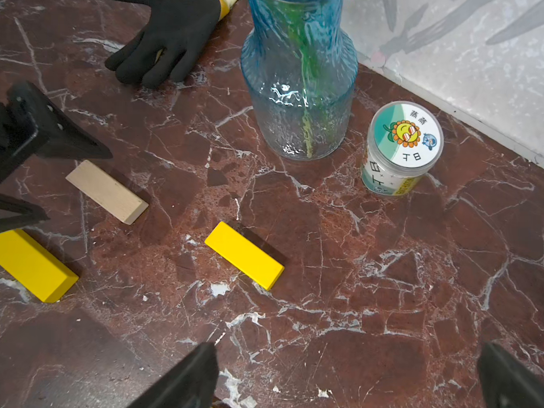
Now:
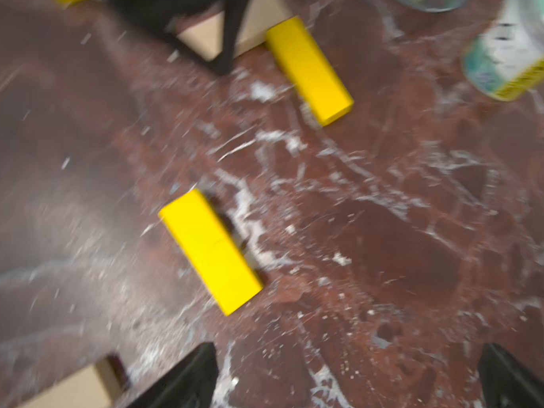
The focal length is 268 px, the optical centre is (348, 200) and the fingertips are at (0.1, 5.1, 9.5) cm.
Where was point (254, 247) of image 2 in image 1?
out of view
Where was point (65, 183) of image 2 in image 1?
out of view
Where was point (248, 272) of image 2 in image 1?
out of view
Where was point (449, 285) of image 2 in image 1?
[418, 368]
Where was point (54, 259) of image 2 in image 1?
out of view
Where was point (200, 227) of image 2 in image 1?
out of view
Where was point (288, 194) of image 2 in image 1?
[264, 361]
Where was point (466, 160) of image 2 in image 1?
[393, 256]
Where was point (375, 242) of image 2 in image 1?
[345, 364]
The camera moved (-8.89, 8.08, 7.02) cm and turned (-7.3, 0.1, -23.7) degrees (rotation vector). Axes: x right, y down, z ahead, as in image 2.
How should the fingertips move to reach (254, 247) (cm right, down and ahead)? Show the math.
In image 1: out of view, so can't triangulate
Estimated depth ≈ 22.6 cm
Right of the camera ≈ -7.9 cm
Down from the camera ≈ 3.7 cm
Offset = (right, down, depth) - fingertips = (-7.9, 3.7, 22.6) - (0.1, 5.1, 9.5) = (-8.0, -1.4, 13.1) cm
Between the fingers? no
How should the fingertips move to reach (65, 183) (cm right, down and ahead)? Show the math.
In image 1: out of view, so can't triangulate
Estimated depth ≈ 20.2 cm
Right of the camera ≈ -21.5 cm
Down from the camera ≈ -1.2 cm
Offset = (right, down, depth) - fingertips = (-21.5, -1.2, 20.2) - (0.1, 5.1, 9.5) = (-21.6, -6.3, 10.7) cm
Between the fingers? no
